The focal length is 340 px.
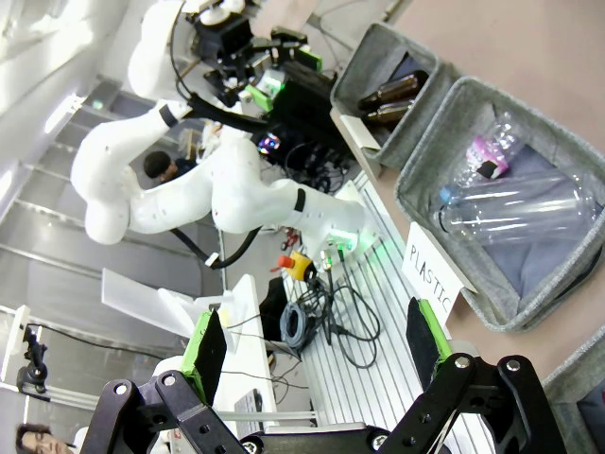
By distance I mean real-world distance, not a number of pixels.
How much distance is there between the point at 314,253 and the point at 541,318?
2.114 ft

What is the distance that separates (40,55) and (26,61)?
0.836ft

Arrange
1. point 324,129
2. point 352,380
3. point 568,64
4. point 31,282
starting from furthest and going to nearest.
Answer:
point 31,282 → point 324,129 → point 352,380 → point 568,64

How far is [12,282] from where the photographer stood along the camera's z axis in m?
2.280

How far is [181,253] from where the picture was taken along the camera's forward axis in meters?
3.962

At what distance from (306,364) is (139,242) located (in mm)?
3298

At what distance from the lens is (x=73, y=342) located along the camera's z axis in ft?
8.095

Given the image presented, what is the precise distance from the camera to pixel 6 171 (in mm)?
2408

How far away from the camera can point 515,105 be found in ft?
1.137

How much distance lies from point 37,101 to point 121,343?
8.550 ft

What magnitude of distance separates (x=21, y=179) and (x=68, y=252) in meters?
1.033

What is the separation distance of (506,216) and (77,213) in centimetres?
390.9

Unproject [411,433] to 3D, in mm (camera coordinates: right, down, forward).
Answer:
(26, 48, 71)

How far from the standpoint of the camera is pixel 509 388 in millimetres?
82

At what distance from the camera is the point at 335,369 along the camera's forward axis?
0.834 metres

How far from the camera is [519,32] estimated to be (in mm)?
448

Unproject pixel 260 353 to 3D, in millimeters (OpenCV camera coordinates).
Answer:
(-122, 343, 953)

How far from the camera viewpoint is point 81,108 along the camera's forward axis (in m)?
3.994

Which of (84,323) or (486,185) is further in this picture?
(84,323)

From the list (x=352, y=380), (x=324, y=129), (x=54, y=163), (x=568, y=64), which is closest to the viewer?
(x=568, y=64)

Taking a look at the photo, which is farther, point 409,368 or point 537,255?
point 409,368

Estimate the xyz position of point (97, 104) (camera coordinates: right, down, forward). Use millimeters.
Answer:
(-3051, -1935, 4266)
